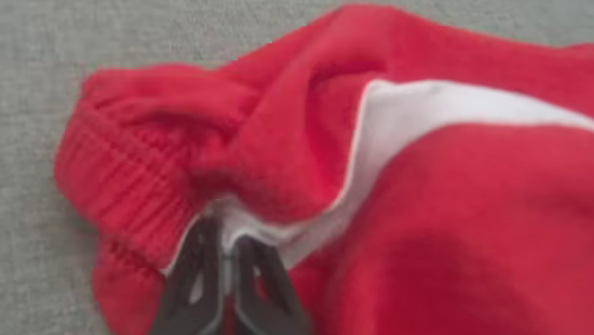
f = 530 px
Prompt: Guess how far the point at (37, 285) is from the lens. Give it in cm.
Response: 9.5 centimeters

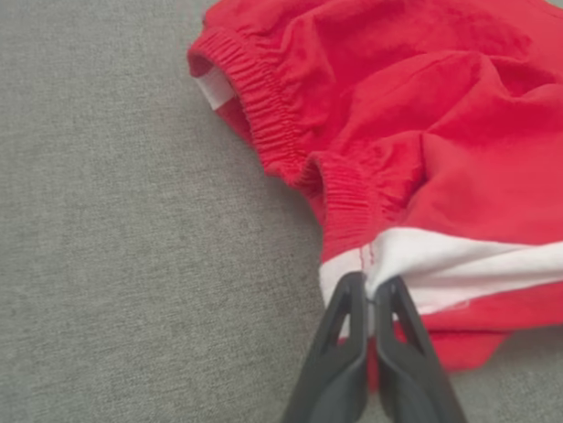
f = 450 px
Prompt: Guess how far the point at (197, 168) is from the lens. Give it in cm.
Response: 22.5 centimeters

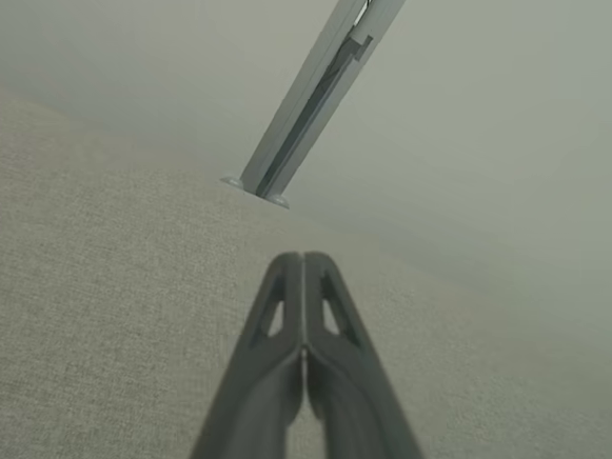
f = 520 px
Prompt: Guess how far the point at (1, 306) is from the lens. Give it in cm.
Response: 22.6 centimeters

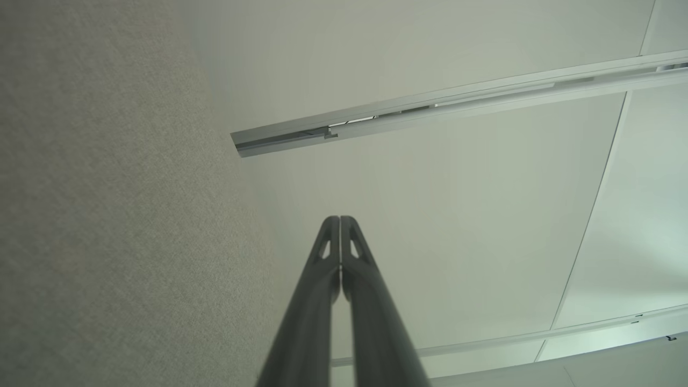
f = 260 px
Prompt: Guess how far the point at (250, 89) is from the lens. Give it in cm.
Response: 60.7 centimeters

